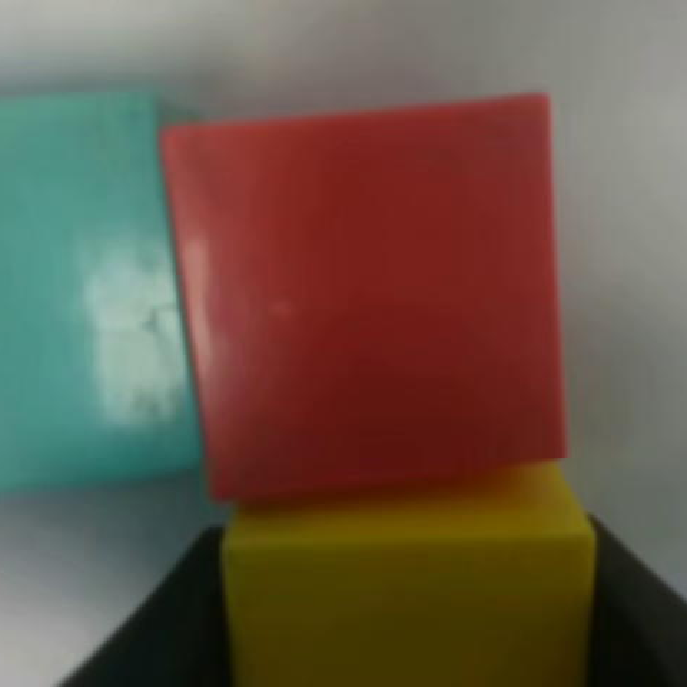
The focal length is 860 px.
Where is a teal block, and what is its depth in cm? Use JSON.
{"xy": [39, 286], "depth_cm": 9.7}
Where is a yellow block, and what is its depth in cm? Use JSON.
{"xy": [410, 587], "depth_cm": 9.6}
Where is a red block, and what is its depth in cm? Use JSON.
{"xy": [365, 295], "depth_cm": 9.3}
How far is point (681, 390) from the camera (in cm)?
13.4
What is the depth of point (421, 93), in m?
0.125
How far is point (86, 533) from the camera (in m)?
0.136
